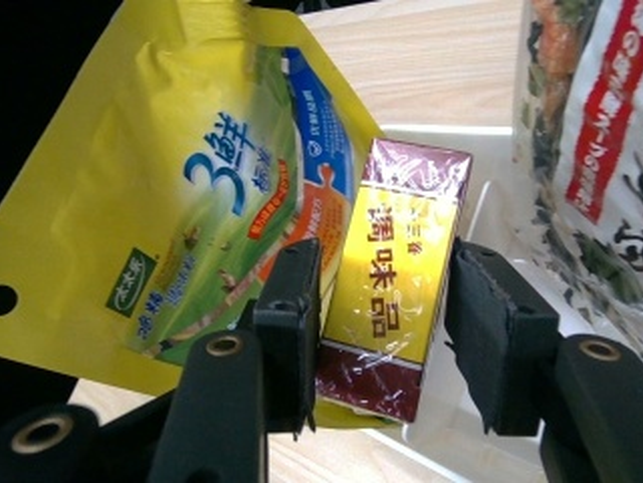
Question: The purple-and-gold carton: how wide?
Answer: 2.3 centimetres.

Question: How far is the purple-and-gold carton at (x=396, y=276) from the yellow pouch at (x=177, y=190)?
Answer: 7.2 centimetres.

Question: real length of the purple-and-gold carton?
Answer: 5.9 centimetres.

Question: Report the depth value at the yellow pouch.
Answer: 12.8 centimetres.

